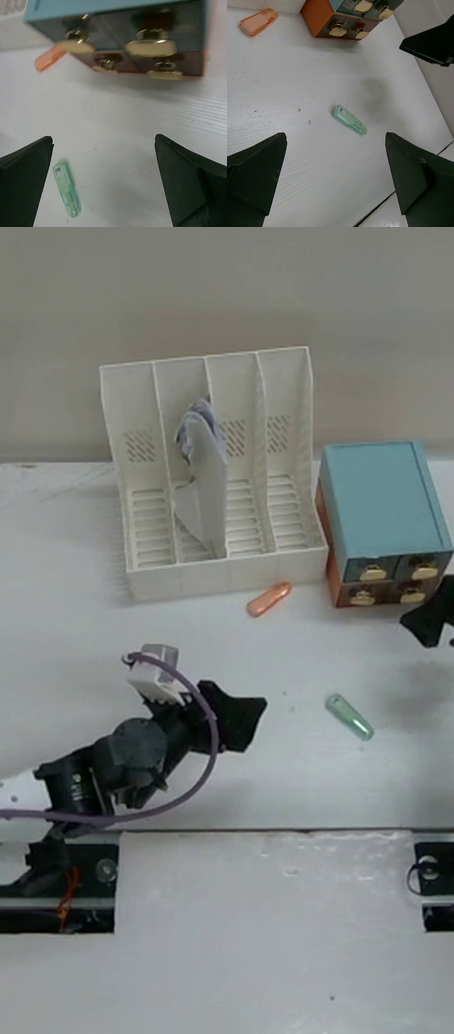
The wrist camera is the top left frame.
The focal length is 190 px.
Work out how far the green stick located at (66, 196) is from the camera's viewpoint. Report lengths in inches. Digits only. 11.1
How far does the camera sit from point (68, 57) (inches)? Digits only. 13.3
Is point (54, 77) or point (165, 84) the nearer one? point (165, 84)
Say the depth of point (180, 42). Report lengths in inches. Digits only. 6.3
